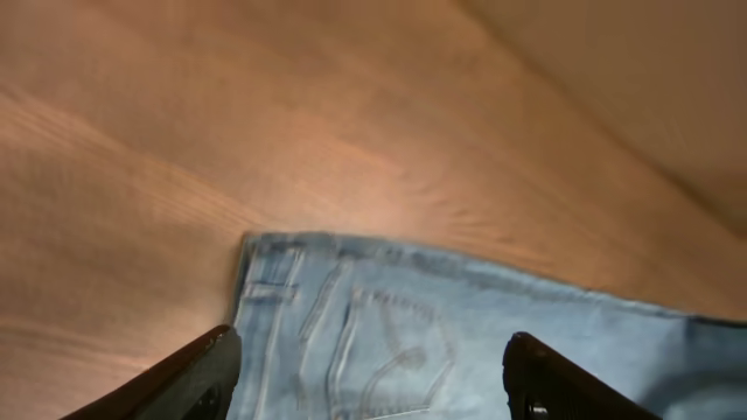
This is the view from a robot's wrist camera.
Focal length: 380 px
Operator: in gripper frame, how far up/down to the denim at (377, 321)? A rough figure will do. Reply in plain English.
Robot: It's 23 cm down.
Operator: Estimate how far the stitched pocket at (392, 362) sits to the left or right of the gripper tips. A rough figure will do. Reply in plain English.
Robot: Probably 2 cm right.
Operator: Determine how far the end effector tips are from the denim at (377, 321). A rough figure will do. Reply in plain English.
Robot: Estimated at 35 cm.
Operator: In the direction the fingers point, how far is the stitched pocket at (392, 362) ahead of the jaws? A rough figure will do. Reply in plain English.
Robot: The stitched pocket at (392, 362) is 24 cm ahead.
